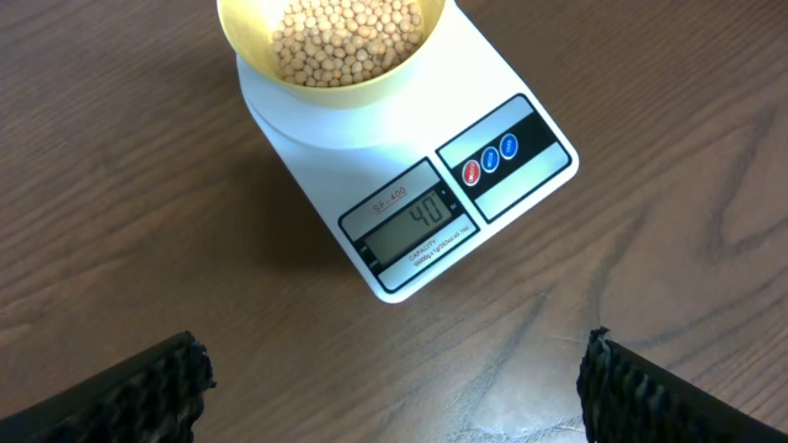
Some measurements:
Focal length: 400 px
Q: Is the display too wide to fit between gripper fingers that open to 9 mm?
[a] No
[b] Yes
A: b
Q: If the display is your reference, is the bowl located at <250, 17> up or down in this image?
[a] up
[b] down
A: a
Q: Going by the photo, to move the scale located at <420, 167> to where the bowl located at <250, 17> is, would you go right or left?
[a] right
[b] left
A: b
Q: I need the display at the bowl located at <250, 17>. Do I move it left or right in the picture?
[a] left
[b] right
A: a
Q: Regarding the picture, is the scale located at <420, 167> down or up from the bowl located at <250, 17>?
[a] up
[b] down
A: b
